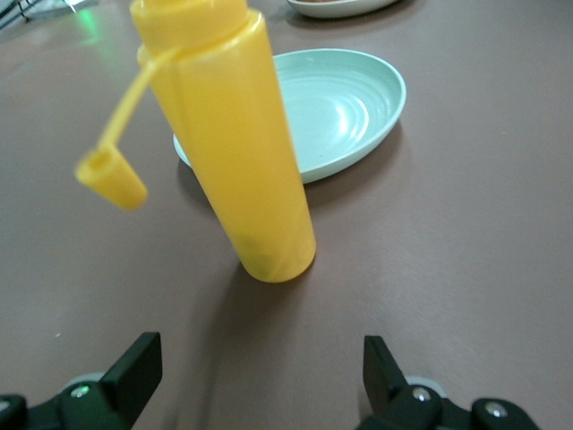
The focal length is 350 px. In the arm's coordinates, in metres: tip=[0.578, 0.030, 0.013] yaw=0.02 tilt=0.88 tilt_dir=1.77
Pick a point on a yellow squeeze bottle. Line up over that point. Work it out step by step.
Yellow squeeze bottle: at (203, 55)
Spot straight below the gripper: (275, 356)
Gap right in the image ≈ 0.010 m (measured parallel to the ground, though from here the point appears left of the landing spot)
Gap up in the image ≈ 0.043 m
Image right, in the arm's axes = (cos(yaw), sin(yaw)) = (cos(0.02), sin(0.02)) = (1.000, 0.020)
Image up, in the arm's axes = (-sin(yaw), cos(yaw)) = (-0.020, 1.000)
Move = gap right × image right + gap up × image up = 0.010 × (1.000, 0.020) + 0.043 × (-0.020, 1.000) = (0.009, 0.043) m
New position = tip + move = (0.578, 0.030) + (0.009, 0.043) = (0.587, 0.073) m
Length of the move = √(0.009² + 0.043²) = 0.044 m
Lined up before the move (within 0.02 m)? 0.044 ≥ 0.02, so no
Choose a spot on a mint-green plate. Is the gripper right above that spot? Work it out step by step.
Mint-green plate: at (343, 94)
Spot straight below the gripper: (275, 356)
Gap right in the image ≈ 0.064 m
Gap up in the image ≈ 0.232 m
Image right, in the arm's axes = (cos(yaw), sin(yaw)) = (cos(0.02), sin(0.02)) = (1.000, 0.020)
Image up, in the arm's axes = (-sin(yaw), cos(yaw)) = (-0.020, 1.000)
Move = gap right × image right + gap up × image up = 0.064 × (1.000, 0.020) + 0.232 × (-0.020, 1.000) = (0.059, 0.233) m
New position = tip + move = (0.578, 0.030) + (0.059, 0.233) = (0.637, 0.263) m
Length of the move = √(0.059² + 0.233²) = 0.240 m
Lined up (within 0.02 m)? 0.240 ≥ 0.02, so no
